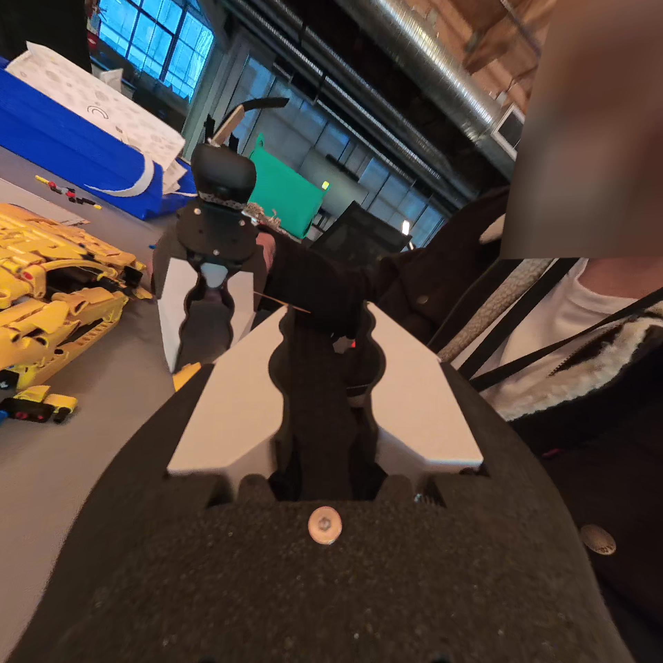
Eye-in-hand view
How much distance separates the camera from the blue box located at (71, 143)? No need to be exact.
43 cm
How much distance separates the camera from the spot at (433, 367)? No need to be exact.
9 cm
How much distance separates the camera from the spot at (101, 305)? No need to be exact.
22 cm
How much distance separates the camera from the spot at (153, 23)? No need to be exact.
466 cm
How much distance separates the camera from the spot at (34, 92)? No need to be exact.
39 cm
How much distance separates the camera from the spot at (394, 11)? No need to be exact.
266 cm
